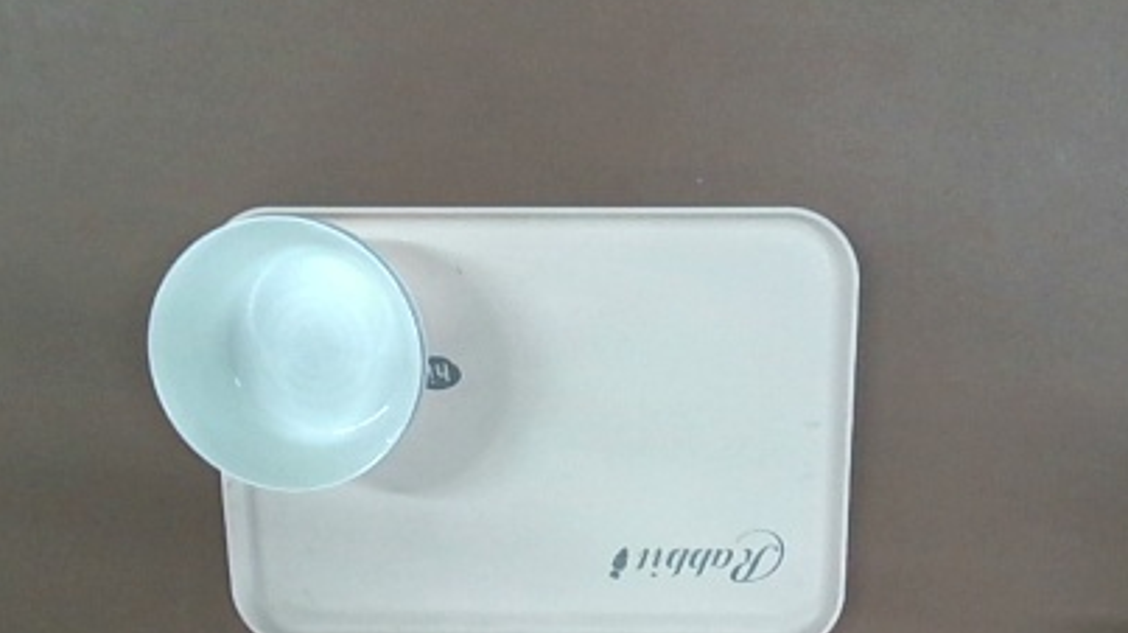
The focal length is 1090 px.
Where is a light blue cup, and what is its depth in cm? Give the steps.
Pixel: (284, 340)
Edges: (288, 214), (288, 488)
Size in pixels = 488 - 214 = 274 px
Actual size: about 11.9 cm
Depth = focal length * actual size / size in pixels = 1090 * 11.9 / 274 = 47.3 cm
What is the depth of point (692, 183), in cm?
49.8
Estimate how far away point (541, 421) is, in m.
0.524
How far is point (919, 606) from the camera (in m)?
0.545
